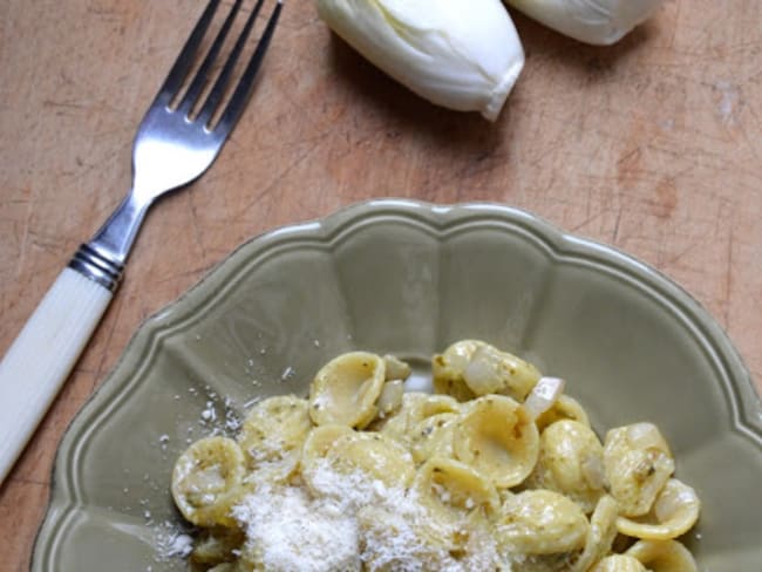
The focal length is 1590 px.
[INFO] estimated depth of the fork neck at pixel (111, 243): 46.7 cm.
[INFO] depth at the orecchiette pasta at pixel (637, 467): 43.3 cm.
[INFO] distance between the orecchiette pasta at pixel (637, 467) and the fork neck at pixel (111, 243): 16.5 cm.
[INFO] d(the spot at pixel (183, 117), the spot at pixel (739, 252)): 16.9 cm.
[INFO] the spot at pixel (183, 117) depth value: 47.4 cm.
[INFO] 3D dist the spot at pixel (0, 321) to the spot at pixel (378, 163): 12.1 cm.
[INFO] the spot at pixel (0, 321) camera depth: 47.0 cm.
[INFO] camera range to the spot at pixel (378, 163): 47.6 cm.
